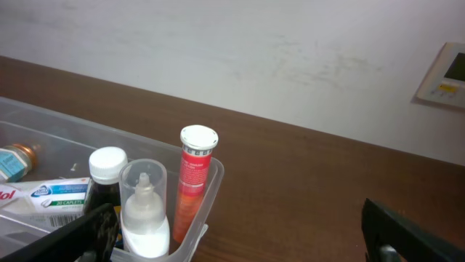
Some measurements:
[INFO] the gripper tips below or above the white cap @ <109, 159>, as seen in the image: below
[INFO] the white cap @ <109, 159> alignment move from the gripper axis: left by 10.7 centimeters, then down by 3.8 centimeters
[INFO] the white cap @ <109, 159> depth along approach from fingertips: 10.5 centimeters
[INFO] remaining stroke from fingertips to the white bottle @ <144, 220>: 4.9 centimeters
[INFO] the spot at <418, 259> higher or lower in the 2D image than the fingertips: lower
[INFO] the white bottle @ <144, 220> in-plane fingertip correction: left by 5.9 centimeters, then down by 5.3 centimeters
